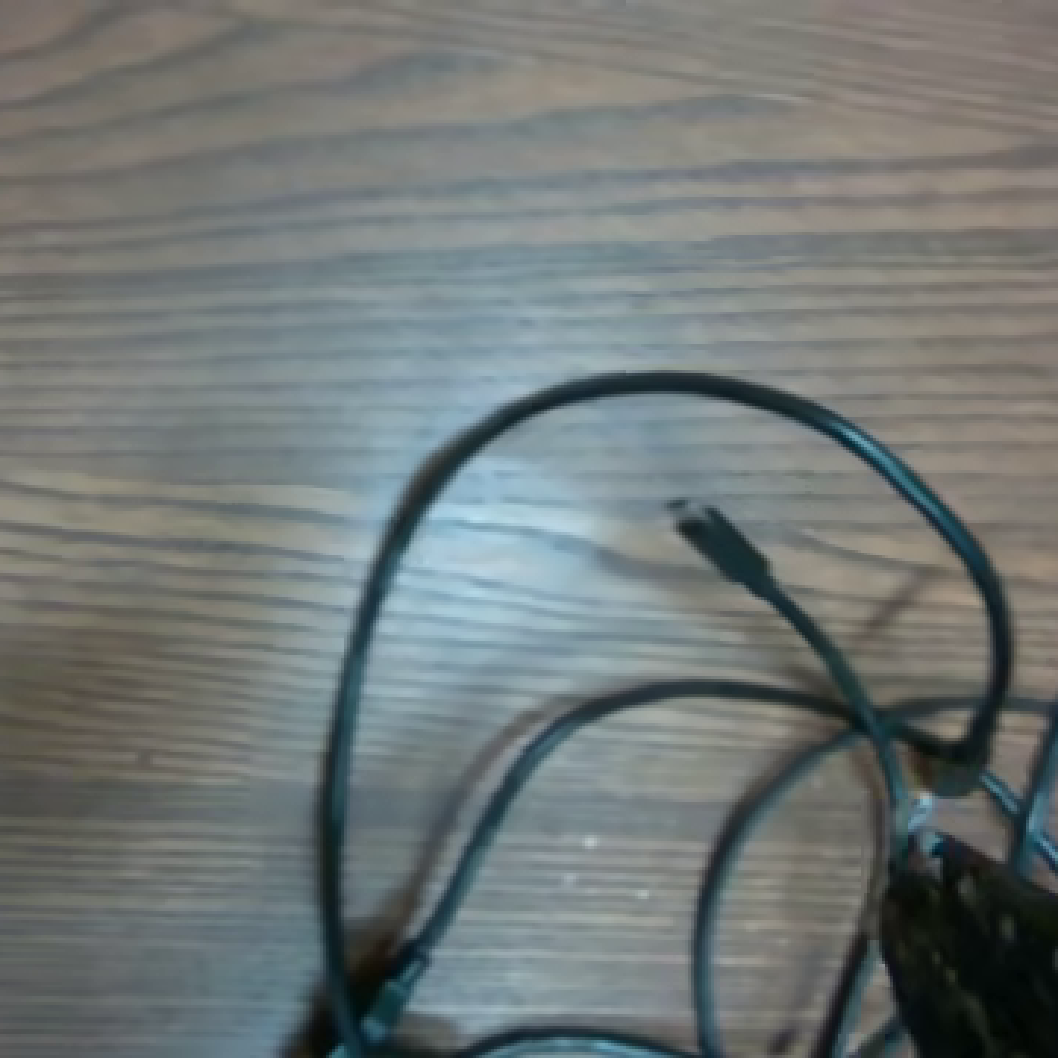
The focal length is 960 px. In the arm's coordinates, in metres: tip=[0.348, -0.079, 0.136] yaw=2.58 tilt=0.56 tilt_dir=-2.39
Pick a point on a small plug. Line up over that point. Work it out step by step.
Small plug: pixel (715, 539)
Going straight down, the gripper lands at: (341, 716)
Error right in the image ≈ 0.098 m
Error up in the image ≈ 0.047 m
Image right, in the arm's axes = (cos(yaw), sin(yaw)) = (cos(2.58), sin(2.58)) = (-0.846, 0.533)
Image up, in the arm's axes = (-sin(yaw), cos(yaw)) = (-0.533, -0.846)
Move = error right × image right + error up × image up = 0.098 × (-0.846, 0.533) + 0.047 × (-0.533, -0.846) = (-0.108, 0.012) m
New position = tip + move = (0.348, -0.079) + (-0.108, 0.012) = (0.240, -0.067) m
Distance to move = √((-0.108)² + 0.012²) = 0.109 m
Already lined up (within 0.02 m)? 0.109 ≥ 0.02, so no
